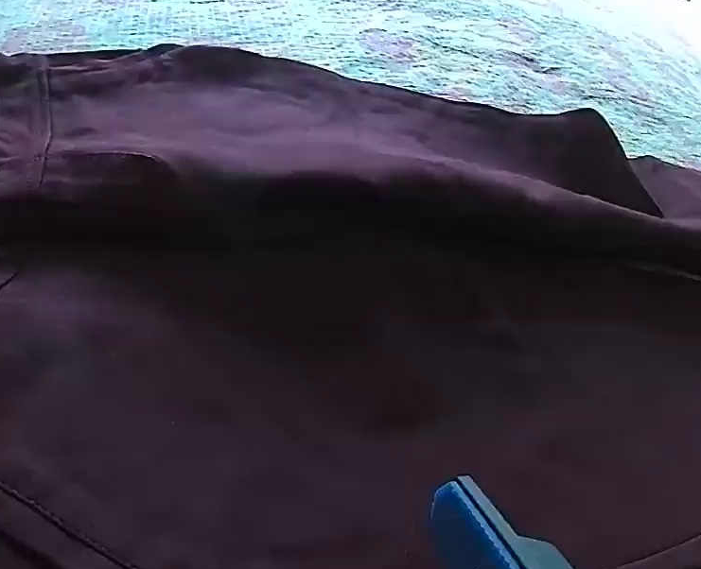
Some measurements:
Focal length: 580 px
(1) Estimate how far the point at <600, 380> lies from the point at <509, 70> in the physical scene. (Unit: centimetres) Roughly is fine. Say it as you would aloud.
Solution: Thirty-three centimetres.
(2) Please report the distance between the lens and the point at <323, 314>. (Unit: centimetres) Roughly is fine. Say it as you would aloud.
Solution: Twenty-five centimetres.
(3) depth of the point at <92, 492>
(Unit: centimetres) Roughly is fine. Say it as you would aloud.
Solution: Eighteen centimetres.
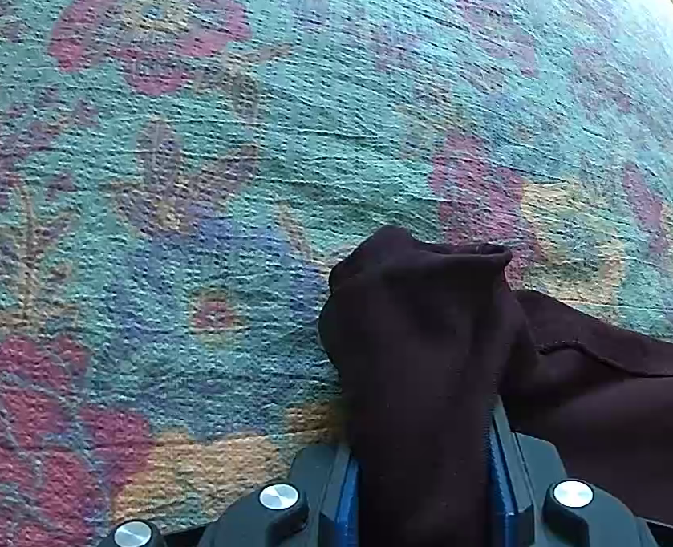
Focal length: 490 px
(4) Estimate how far the point at <135, 492> lies from the point at <325, 455> in the physical scene. (Unit: centimetres) Roughly is fine. Say it as you would aloud.
Solution: Four centimetres.
(5) Please report the distance between the lens and the point at <135, 492>. (Unit: centimetres) Roughly is fine. Say it as you would aloud.
Solution: Nine centimetres.
(6) depth of the point at <325, 455>
(Unit: centimetres) Roughly is fine. Say it as you would aloud.
Solution: Ten centimetres.
